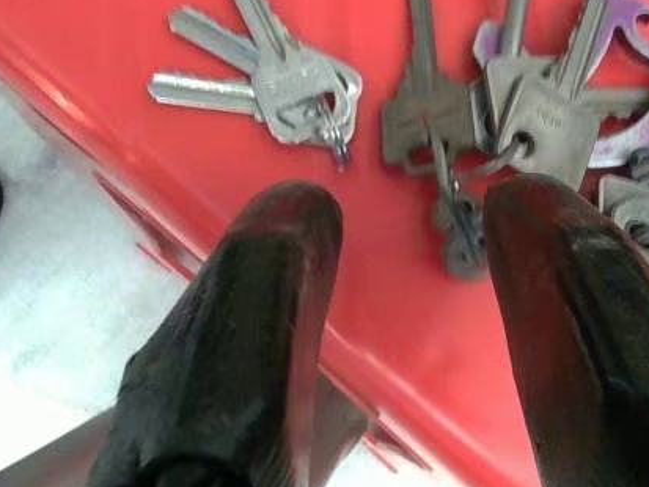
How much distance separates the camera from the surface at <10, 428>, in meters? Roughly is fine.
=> About 0.60 meters from the camera.
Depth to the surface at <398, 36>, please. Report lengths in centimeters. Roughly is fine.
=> Somewhere near 15 centimeters.
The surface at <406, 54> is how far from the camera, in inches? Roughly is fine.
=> Estimated at 6 inches.
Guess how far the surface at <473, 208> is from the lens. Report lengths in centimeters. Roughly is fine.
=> Looks like 13 centimeters.
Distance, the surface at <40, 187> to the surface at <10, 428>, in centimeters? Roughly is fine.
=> Just about 22 centimeters.
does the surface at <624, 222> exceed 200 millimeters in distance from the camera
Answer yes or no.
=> no
